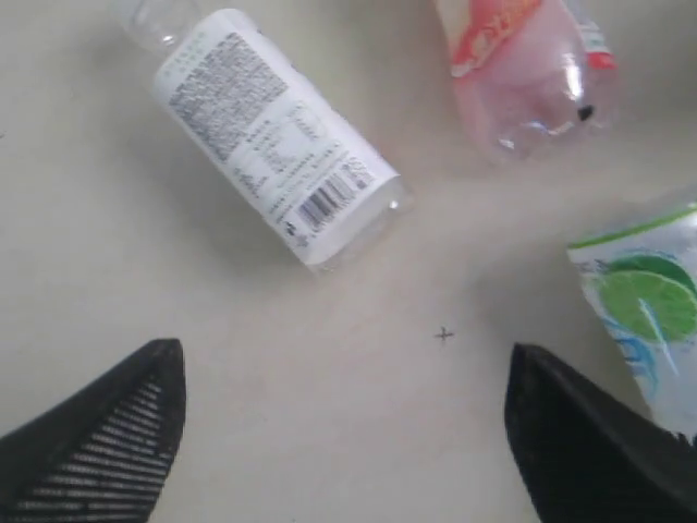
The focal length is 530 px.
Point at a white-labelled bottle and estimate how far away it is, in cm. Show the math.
Position in the image: (318, 182)
Opposite edges: (207, 155), (296, 70)
Apparent size = √((296 − 207)² + (155 − 70)²) = 123 px
Actual size ≈ 5.7 cm
Distance = focal length × actual size / apparent size = 530 × 5.7 / 123 = 24.6 cm
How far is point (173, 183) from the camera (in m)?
0.315
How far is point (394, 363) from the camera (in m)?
0.290
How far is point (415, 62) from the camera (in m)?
0.289
